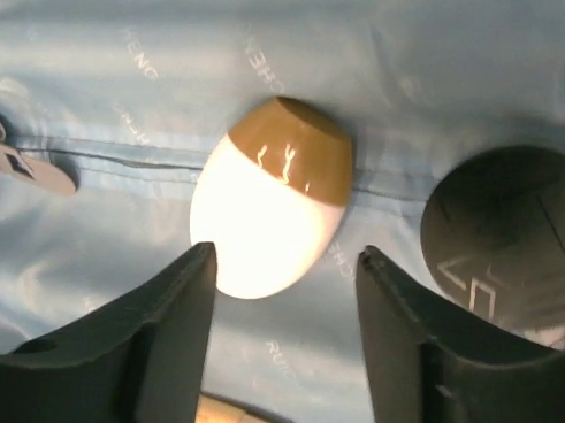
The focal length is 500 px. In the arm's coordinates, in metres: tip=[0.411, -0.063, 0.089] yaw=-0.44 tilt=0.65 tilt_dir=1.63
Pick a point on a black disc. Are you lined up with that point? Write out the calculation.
Black disc: pixel (524, 239)
Going straight down, the gripper lands at: (329, 202)
Gap right in the image ≈ 0.069 m
Gap up in the image ≈ 0.001 m
Image right, in the arm's axes = (cos(yaw), sin(yaw)) = (cos(-0.44), sin(-0.44)) = (0.905, -0.426)
Image up, in the arm's axes = (-sin(yaw), cos(yaw)) = (0.426, 0.905)
Move = gap right × image right + gap up × image up = 0.069 × (0.905, -0.426) + 0.001 × (0.426, 0.905) = (0.063, -0.028) m
New position = tip + move = (0.411, -0.063) + (0.063, -0.028) = (0.474, -0.091) m
Length of the move = √(0.063² + (-0.028)²) = 0.069 m
Lined up (within 0.02 m)? 0.069 ≥ 0.02, so no
